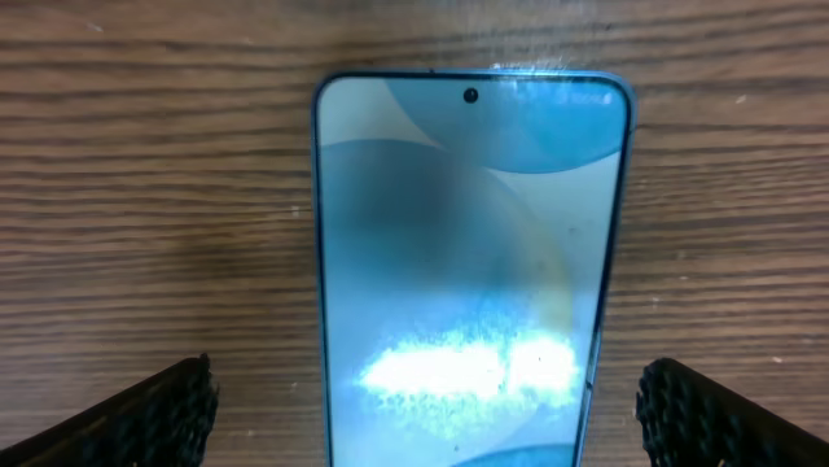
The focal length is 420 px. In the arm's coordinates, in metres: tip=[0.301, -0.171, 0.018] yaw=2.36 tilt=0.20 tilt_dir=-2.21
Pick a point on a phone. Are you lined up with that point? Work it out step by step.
Phone: at (470, 160)
Going straight down, the gripper lands at: (414, 332)
Gap right in the image ~ 0.014 m
Gap up in the image ~ 0.047 m
Image right, in the arm's axes = (cos(yaw), sin(yaw)) = (cos(2.36), sin(2.36)) = (-0.710, 0.704)
Image up, in the arm's axes = (-sin(yaw), cos(yaw)) = (-0.704, -0.710)
Move = gap right * image right + gap up * image up = 0.014 * (-0.710, 0.704) + 0.047 * (-0.704, -0.710) = (-0.043, -0.024) m
Goal = tip + move = (0.301, -0.171) + (-0.043, -0.024) = (0.258, -0.195) m
Length of the move = sqrt((-0.043)**2 + (-0.024)**2) = 0.049 m
Lined up (within 0.02 m)? 0.049 >= 0.02, so no
